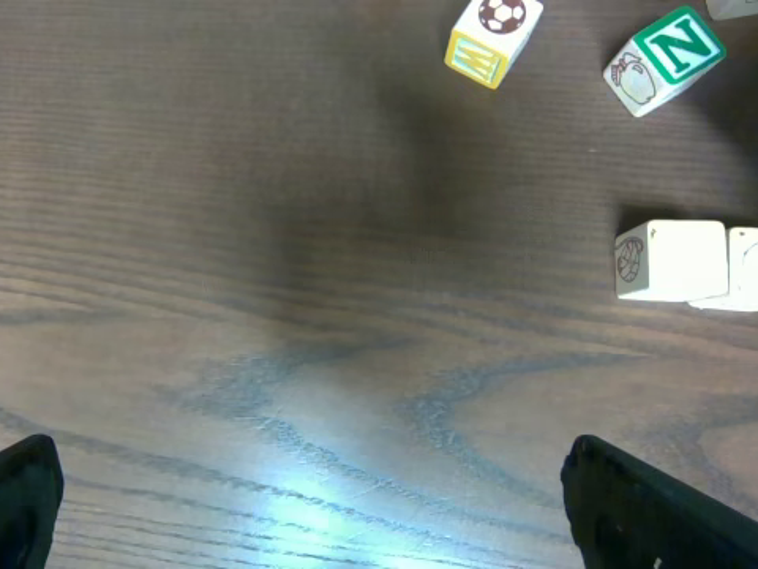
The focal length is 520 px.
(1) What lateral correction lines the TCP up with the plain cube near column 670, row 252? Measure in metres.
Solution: Something like 0.149 metres to the right.
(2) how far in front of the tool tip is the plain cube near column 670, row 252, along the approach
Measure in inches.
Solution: Around 4.8 inches forward.
